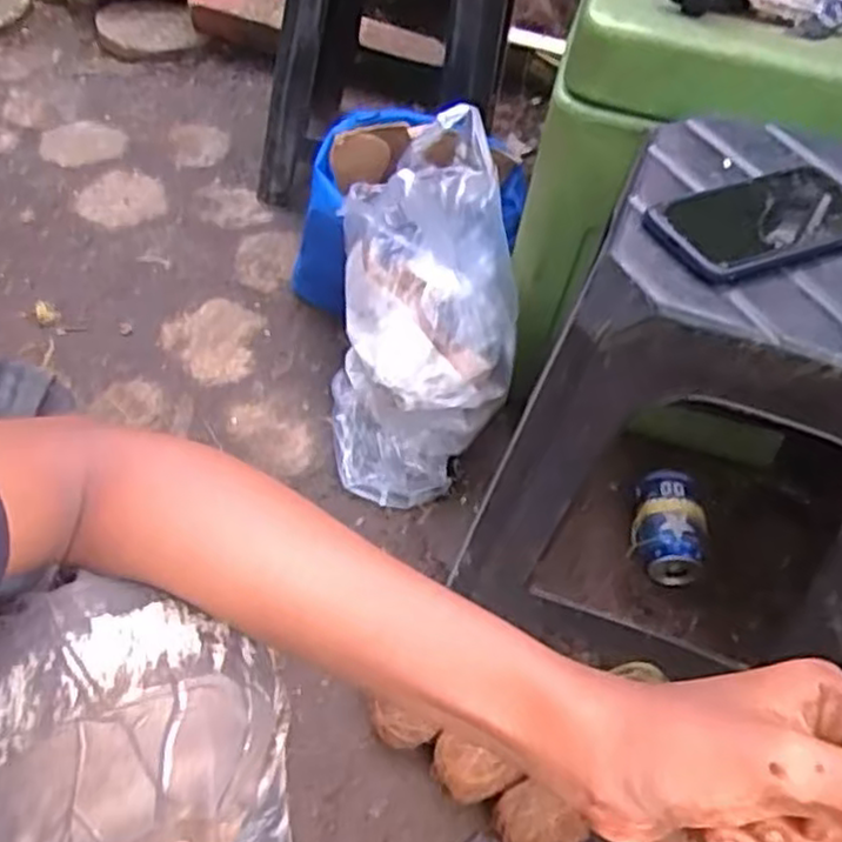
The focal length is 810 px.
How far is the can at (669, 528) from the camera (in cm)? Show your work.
Edges: (672, 470), (666, 586)
True span ≈ 12.7 cm
Span in pixels = √((672 − 666)² + (586 − 470)²) = 116 px
Depth = focal length × true span ÷ span in pixels = 810 × 12.7 ÷ 116 = 88.7 cm
